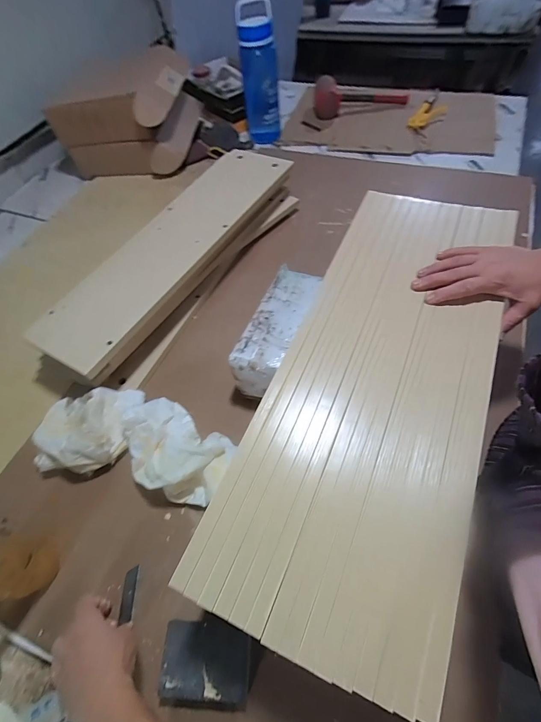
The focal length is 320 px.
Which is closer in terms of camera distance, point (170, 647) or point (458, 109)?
point (170, 647)

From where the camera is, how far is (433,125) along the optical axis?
112.0 cm

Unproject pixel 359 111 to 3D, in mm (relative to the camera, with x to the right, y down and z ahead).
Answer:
(321, -869, 1229)

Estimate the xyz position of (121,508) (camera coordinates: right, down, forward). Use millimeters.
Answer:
(-227, 230, 472)

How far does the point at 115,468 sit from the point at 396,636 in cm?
44.2

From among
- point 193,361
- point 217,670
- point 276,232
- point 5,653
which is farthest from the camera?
point 276,232

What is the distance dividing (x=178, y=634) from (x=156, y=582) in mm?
71

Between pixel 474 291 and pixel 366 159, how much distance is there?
81.0cm

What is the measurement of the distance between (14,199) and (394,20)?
2.071 meters

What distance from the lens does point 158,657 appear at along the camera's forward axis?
0.360 metres

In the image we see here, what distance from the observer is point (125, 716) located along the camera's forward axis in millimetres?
240

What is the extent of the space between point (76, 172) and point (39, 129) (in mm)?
139

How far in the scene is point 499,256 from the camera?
42.5 cm

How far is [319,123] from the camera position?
47.35 inches

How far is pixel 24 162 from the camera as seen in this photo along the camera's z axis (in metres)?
1.053

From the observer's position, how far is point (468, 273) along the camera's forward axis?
41.9 centimetres

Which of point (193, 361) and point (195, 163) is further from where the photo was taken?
point (195, 163)

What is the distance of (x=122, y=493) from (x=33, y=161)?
1.116 meters

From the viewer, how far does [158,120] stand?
888 millimetres

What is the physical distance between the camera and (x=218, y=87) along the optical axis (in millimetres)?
1257

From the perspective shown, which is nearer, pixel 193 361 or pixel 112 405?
pixel 112 405

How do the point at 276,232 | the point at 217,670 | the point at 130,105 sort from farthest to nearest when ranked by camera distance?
the point at 130,105 > the point at 276,232 > the point at 217,670

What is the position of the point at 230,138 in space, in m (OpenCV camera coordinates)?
(-0.124, -0.691, 1.102)
